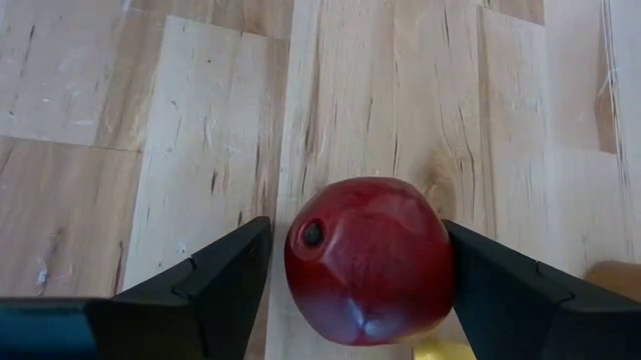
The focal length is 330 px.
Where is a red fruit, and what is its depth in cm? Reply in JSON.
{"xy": [371, 254], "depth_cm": 8.0}
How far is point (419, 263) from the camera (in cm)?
8.1
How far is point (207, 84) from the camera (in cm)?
11.2
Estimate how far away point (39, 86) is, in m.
0.097
